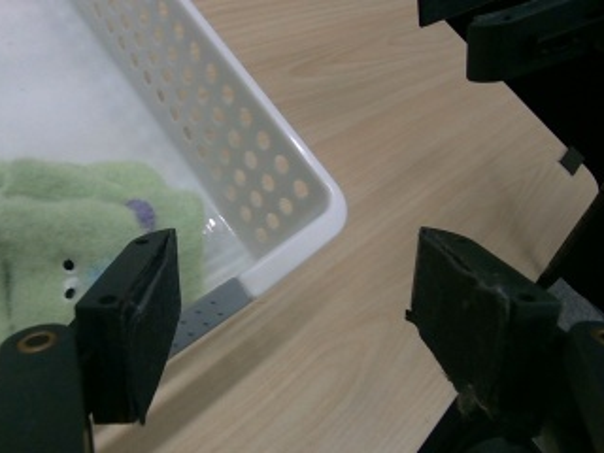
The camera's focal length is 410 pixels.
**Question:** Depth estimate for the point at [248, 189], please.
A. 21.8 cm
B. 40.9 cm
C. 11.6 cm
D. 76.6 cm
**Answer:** A. 21.8 cm

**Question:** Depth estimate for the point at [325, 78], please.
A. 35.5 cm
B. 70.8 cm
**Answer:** A. 35.5 cm

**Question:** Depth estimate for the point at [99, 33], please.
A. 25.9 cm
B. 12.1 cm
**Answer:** A. 25.9 cm

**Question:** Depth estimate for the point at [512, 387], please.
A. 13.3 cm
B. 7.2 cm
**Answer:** B. 7.2 cm

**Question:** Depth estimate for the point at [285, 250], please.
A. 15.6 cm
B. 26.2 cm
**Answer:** A. 15.6 cm

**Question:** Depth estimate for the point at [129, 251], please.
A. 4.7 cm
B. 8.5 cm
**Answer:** B. 8.5 cm

